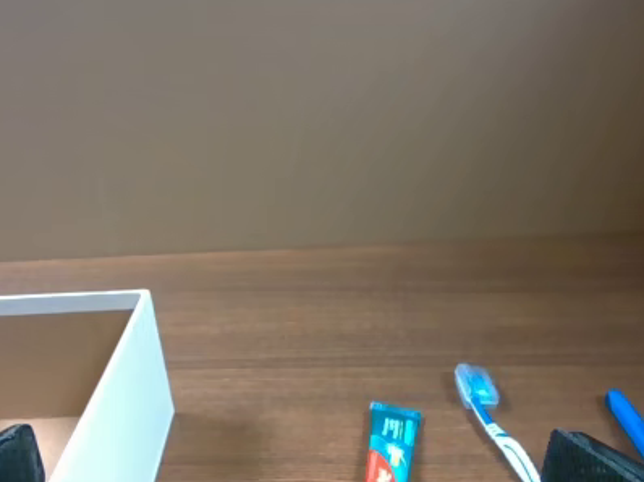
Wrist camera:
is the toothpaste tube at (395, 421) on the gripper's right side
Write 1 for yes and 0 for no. 1
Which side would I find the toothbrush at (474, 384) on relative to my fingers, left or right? Right
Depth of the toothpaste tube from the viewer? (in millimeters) 348 mm
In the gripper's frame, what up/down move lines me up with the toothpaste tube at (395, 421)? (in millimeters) Down 171 mm
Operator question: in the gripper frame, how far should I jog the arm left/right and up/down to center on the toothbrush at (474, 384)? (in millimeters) Right 120 mm / down 167 mm
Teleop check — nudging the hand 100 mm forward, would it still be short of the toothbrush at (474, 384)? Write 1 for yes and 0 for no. 1
